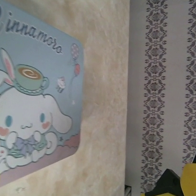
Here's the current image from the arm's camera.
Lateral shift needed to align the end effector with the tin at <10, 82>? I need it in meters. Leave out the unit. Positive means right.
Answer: -0.057
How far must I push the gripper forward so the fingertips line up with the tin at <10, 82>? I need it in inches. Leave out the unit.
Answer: 2.3
